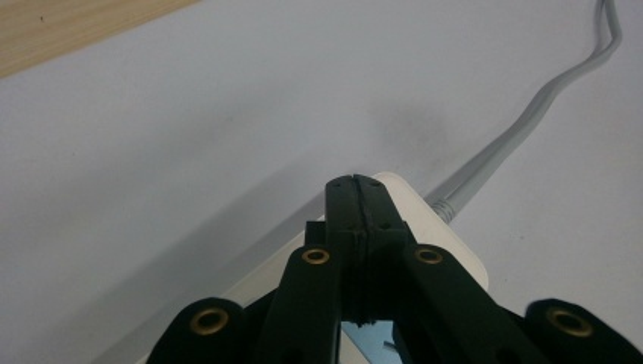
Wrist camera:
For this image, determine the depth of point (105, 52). Roughly 18.2 centimetres
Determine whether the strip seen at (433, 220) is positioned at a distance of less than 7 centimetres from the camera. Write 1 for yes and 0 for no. 0
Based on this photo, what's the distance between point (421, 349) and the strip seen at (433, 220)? Roughly 9.0 centimetres
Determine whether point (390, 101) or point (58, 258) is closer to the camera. Point (58, 258)
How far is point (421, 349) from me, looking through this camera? Roughly 6.4 centimetres
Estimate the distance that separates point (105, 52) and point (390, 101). Roughly 16.9 centimetres
